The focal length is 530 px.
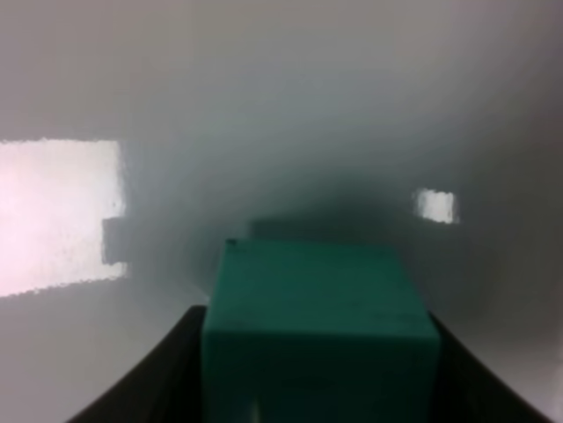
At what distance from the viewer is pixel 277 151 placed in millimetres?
137

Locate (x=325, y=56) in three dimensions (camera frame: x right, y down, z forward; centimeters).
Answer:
(1.0, -3.8, 13.0)

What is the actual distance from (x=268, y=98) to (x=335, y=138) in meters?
0.020

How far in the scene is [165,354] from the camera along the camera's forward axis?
3.84 inches

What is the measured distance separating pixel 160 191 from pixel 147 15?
43mm

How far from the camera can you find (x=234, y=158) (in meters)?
0.138

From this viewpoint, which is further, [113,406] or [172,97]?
[172,97]

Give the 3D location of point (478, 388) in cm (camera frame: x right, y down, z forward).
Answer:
(3.2, 2.8, 8.8)

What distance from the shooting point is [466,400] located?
85 mm

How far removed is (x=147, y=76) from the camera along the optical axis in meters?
0.129

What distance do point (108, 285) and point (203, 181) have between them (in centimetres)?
3.7

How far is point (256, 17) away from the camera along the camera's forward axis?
0.127m

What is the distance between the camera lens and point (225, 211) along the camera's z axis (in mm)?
141

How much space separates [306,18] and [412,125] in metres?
0.037

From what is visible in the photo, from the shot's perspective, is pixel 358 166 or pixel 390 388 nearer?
pixel 390 388

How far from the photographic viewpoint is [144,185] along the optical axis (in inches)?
5.44

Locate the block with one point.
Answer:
[318,330]
